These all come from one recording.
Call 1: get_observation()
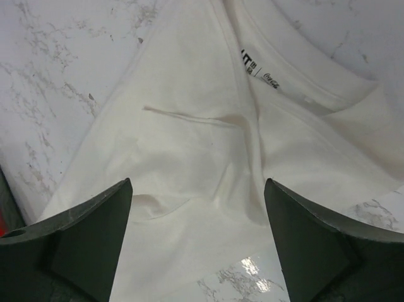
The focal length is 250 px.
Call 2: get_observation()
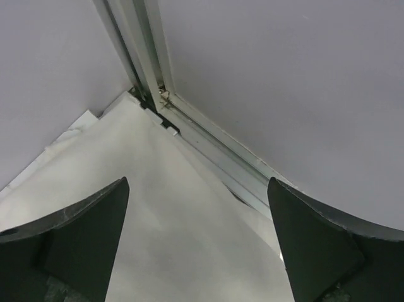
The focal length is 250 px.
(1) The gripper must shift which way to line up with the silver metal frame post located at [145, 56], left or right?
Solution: left
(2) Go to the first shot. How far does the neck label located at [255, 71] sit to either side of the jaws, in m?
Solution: right 0.050m
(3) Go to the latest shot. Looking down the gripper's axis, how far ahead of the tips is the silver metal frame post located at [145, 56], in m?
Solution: 0.103m
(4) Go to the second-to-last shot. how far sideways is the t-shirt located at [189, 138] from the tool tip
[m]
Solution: left 0.009m
